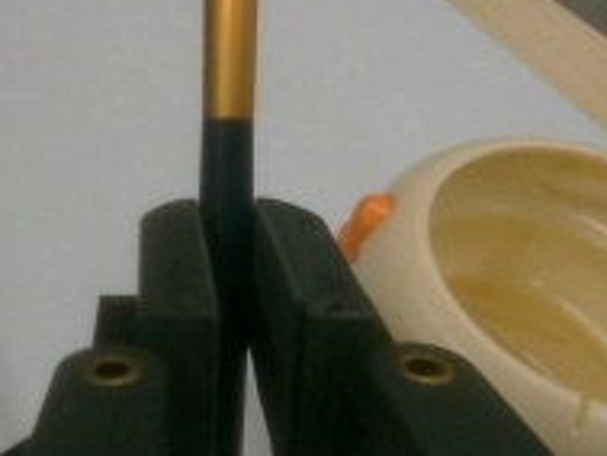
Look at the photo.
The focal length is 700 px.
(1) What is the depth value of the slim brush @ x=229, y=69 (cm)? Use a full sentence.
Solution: Measured from the camera, the slim brush @ x=229, y=69 is 8.6 cm away.
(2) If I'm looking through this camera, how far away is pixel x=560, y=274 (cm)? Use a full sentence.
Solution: The range from the camera to pixel x=560, y=274 is 24.2 cm.
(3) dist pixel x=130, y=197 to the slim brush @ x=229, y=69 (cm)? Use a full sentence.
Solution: The real-world distance between pixel x=130, y=197 and the slim brush @ x=229, y=69 is approximately 22.1 cm.
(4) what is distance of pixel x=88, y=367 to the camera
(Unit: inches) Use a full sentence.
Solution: From the lens, pixel x=88, y=367 is about 2.6 in away.
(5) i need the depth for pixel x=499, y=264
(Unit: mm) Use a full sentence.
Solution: The distance from the camera to pixel x=499, y=264 is 243 mm.
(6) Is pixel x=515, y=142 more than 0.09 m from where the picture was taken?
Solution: Yes.
